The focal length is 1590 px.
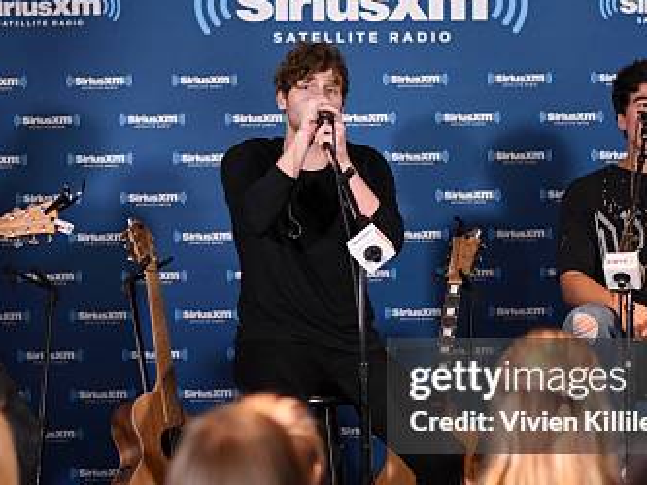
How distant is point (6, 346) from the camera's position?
6353 millimetres

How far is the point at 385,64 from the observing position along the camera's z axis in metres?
6.53

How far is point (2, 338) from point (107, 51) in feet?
4.07

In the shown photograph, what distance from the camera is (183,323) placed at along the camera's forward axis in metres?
6.40

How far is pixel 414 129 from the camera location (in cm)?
652

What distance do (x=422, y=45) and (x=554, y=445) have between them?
377 centimetres

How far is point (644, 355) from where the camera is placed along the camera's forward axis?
548cm

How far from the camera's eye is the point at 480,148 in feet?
21.4

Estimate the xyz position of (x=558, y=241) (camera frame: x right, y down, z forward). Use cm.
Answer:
(86, 0, 586)

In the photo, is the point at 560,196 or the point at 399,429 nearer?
the point at 399,429

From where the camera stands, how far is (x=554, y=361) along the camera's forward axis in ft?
10.5

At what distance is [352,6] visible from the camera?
6.52 meters

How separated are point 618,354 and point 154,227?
2.04 meters

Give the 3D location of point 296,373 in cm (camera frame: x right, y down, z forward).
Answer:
(-9, 42, 510)

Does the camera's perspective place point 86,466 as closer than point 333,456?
No

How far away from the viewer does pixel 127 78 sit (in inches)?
255

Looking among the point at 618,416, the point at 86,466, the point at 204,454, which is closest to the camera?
the point at 204,454

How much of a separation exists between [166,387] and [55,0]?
75.1 inches

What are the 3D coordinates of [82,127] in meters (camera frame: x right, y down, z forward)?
(-0.98, -0.47, 6.44)

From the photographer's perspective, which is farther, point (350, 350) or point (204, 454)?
point (350, 350)

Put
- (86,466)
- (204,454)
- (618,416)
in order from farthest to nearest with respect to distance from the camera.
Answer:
(86,466) → (618,416) → (204,454)

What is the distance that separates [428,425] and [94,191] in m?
1.86

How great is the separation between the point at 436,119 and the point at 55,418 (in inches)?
77.1
